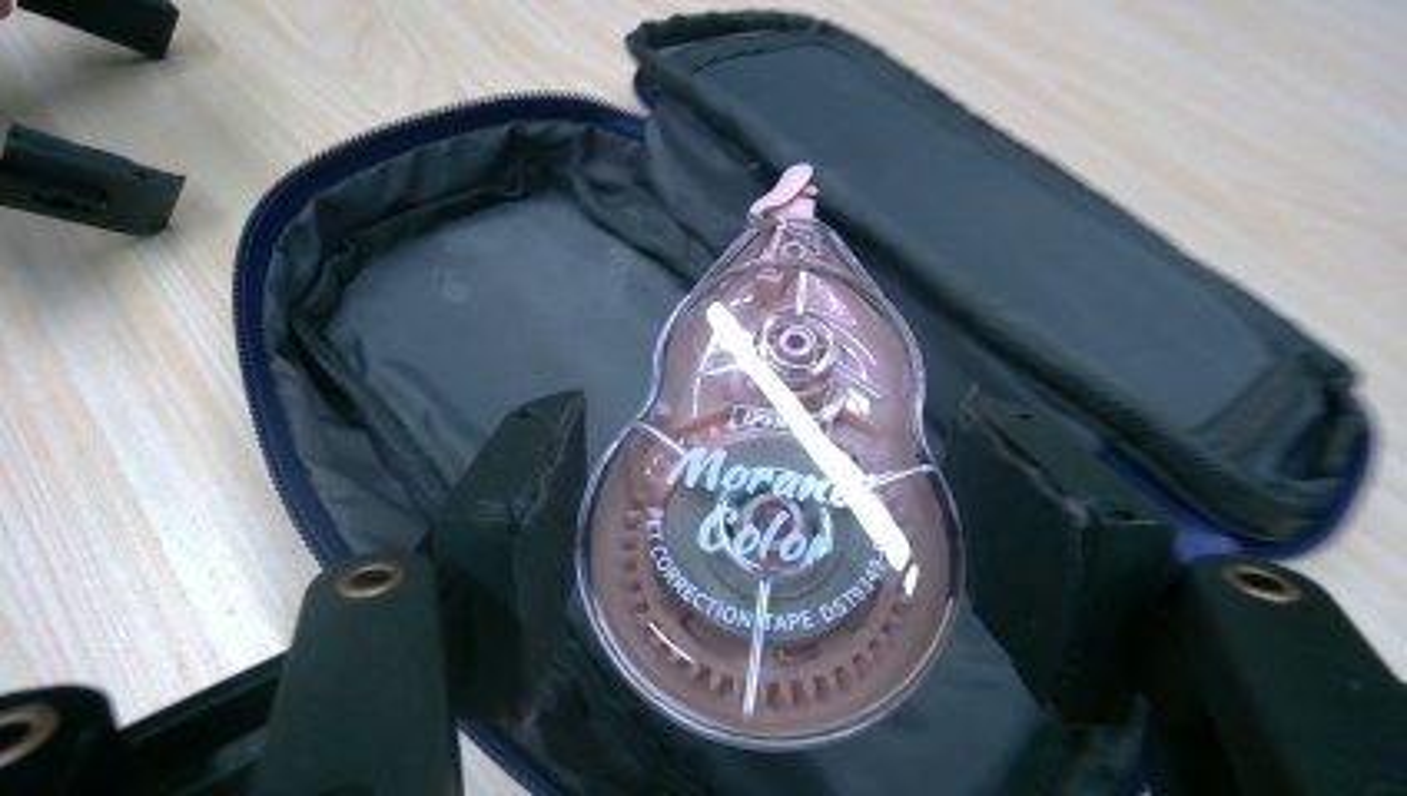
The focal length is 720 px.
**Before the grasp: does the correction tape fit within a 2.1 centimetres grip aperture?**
No

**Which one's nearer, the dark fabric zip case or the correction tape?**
correction tape

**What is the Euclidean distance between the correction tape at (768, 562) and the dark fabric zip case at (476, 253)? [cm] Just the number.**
16.2

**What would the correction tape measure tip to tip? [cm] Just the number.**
5.7

